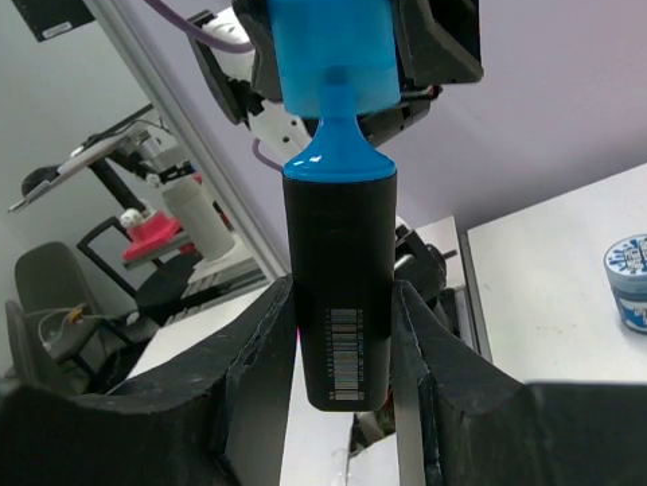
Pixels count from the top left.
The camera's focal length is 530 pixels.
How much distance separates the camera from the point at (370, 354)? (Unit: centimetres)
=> 14.6 centimetres
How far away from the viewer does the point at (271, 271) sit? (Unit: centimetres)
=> 90.0 centimetres
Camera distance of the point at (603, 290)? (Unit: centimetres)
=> 54.2 centimetres
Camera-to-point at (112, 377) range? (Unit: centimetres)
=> 294.2 centimetres
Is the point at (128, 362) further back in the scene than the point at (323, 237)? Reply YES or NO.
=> YES
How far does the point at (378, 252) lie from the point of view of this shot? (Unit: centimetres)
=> 13.0 centimetres
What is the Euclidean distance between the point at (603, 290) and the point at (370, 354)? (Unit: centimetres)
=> 48.9 centimetres
